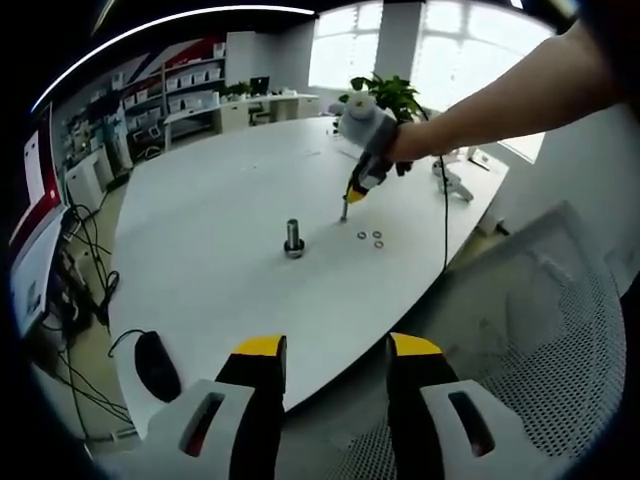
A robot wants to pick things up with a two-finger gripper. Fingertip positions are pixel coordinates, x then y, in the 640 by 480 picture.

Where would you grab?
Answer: [[280, 242], [305, 232]]

